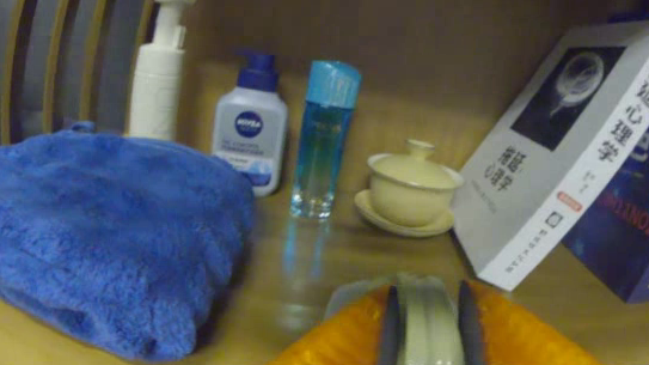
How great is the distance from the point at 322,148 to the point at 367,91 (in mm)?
103

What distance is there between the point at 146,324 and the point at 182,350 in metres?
0.02

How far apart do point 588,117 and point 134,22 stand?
1.321 feet

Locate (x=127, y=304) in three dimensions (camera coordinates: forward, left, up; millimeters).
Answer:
(127, 77, -53)

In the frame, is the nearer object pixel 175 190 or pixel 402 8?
pixel 175 190

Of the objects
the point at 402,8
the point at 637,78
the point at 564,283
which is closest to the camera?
the point at 637,78

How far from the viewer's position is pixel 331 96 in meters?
0.29

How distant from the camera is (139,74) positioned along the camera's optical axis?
12.29 inches

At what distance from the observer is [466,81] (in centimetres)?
36.0

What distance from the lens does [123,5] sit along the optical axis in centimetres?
29.6

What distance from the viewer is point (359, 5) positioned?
0.34 metres

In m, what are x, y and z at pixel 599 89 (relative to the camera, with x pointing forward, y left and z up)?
(0.216, -0.189, 0.072)

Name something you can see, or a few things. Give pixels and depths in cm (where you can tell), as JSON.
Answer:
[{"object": "saucer", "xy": [377, 219], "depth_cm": 30.9}, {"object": "wooden back panel", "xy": [392, 2], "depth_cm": 33.8}, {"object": "white pump bottle", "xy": [159, 67], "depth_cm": 30.9}, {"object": "folded blue towel", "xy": [87, 236]}, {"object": "table", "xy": [274, 302], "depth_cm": 21.5}, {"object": "dark blue cap", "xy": [258, 77], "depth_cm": 31.6}]

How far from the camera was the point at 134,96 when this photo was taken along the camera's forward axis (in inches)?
12.68

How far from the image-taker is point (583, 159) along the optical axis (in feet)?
0.67

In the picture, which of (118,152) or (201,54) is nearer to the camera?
(118,152)

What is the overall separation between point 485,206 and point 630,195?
0.12m

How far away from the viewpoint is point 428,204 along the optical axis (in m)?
0.29
